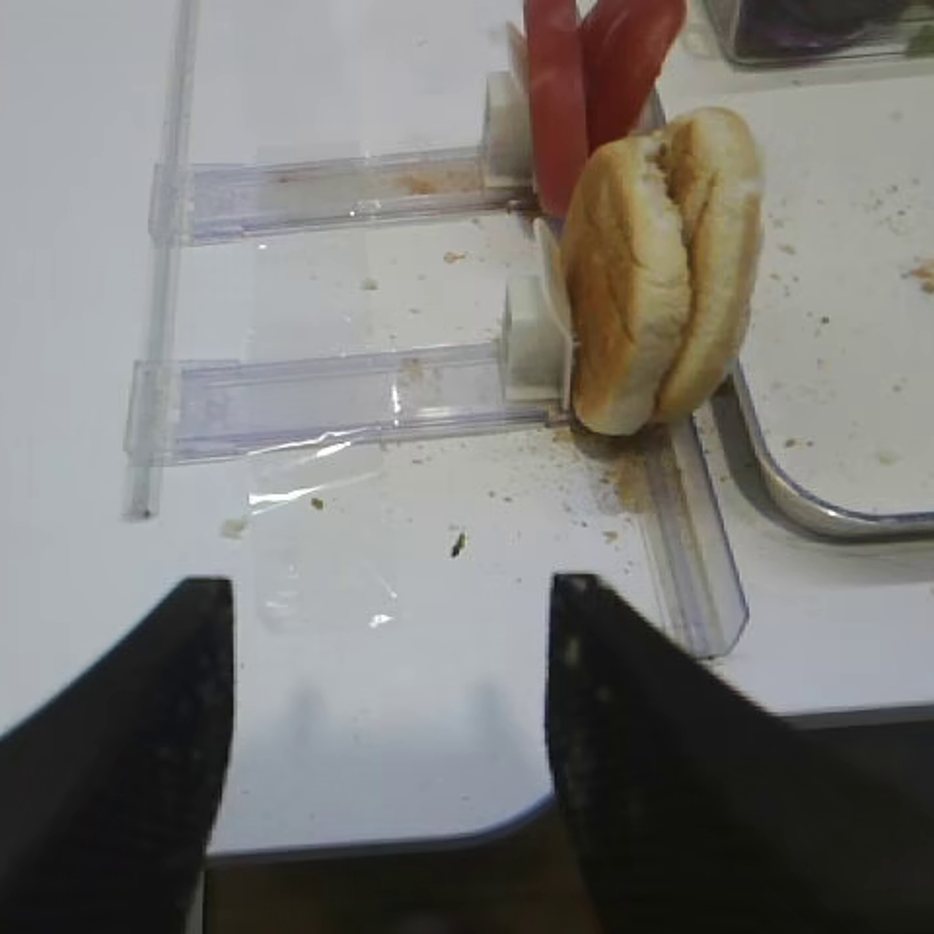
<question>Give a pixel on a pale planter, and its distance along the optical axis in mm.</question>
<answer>I don't see any pale planter in this image.</answer>
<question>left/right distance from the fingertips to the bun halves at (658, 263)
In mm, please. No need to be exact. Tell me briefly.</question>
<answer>I'd say 72 mm to the right.</answer>
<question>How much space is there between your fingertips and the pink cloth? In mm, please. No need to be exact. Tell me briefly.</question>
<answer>I can't find the pink cloth in this picture.</answer>
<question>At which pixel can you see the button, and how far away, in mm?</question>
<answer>I can't find the button in this picture.</answer>
